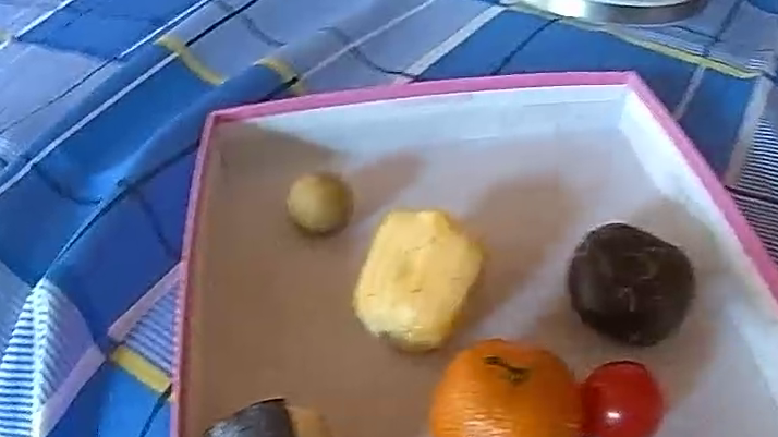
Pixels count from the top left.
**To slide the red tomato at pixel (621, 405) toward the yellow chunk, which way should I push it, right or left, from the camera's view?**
left

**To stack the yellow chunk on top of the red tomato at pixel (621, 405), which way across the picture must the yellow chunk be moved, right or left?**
right

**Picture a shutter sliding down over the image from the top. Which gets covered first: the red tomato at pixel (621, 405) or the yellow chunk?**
the yellow chunk

